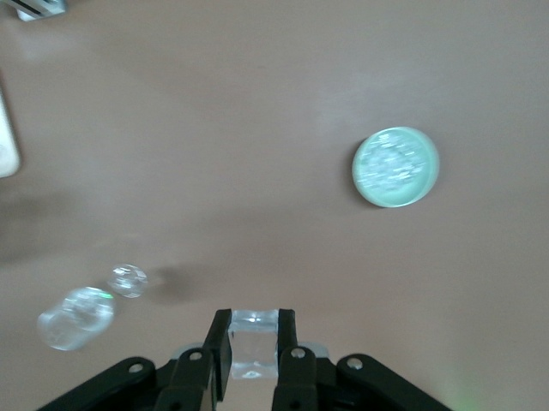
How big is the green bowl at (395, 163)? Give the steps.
Actual span ≈ 14.3 cm
Edge pixels: (352, 166), (438, 166)
Span in the image = 438 - 352 = 86 px
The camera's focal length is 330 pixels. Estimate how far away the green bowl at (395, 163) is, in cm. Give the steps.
Depth = focal length * actual span / span in the image = 330 * 14.3 / 86 = 54.9 cm
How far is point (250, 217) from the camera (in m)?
0.641
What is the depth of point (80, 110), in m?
0.626
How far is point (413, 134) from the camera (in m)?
0.558
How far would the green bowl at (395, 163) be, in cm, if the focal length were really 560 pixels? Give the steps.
Depth = focal length * actual span / span in the image = 560 * 14.3 / 86 = 93.1 cm
